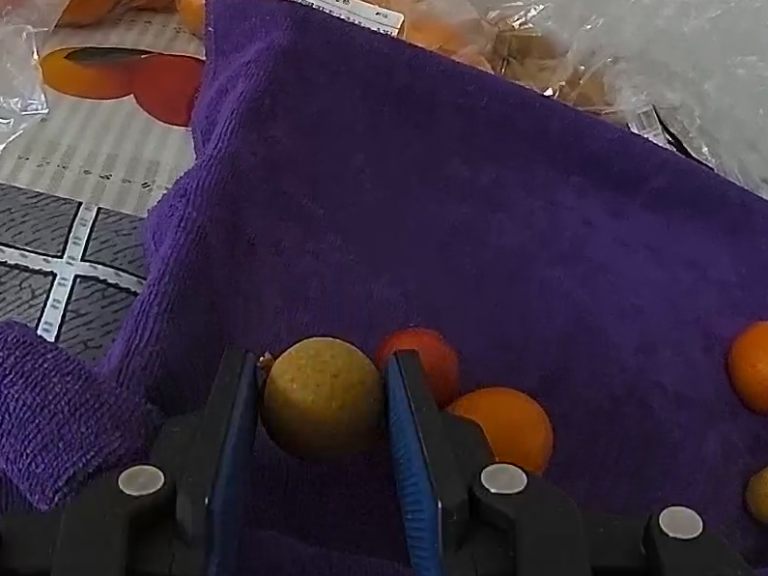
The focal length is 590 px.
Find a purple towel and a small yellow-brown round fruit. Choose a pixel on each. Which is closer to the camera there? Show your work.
Purple towel: pixel (368, 184), depth ≈ 21.8 cm
Small yellow-brown round fruit: pixel (320, 406), depth ≈ 10.6 cm
Comparison: 10.6 < 21.8
Answer: small yellow-brown round fruit
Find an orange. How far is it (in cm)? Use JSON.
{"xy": [765, 362], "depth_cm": 18.0}
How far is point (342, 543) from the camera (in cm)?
12.1
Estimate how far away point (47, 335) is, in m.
0.141
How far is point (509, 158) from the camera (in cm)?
24.9
